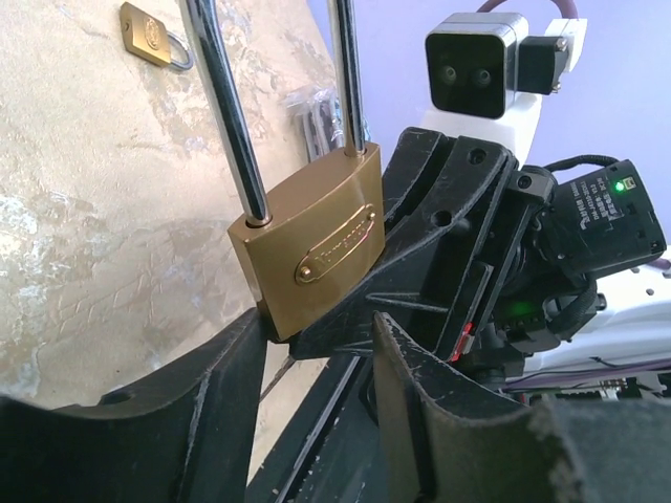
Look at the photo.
Which way do you tap the squat brass padlock at 308,240, right or left in this view, to close the gap between it and the small padlock at 148,39? Answer: left
If a lamp at the camera lit two equally pale objects, which would get less light, the small padlock at 148,39 or the squat brass padlock at 308,240? Answer: the small padlock
If the small padlock at 148,39 were shoved to the left across the picture, would it head toward the middle or the edge? Answer: the edge
If this photo were flipped upside down, would the small padlock at 148,39 appear below the squat brass padlock at 308,240? Answer: yes
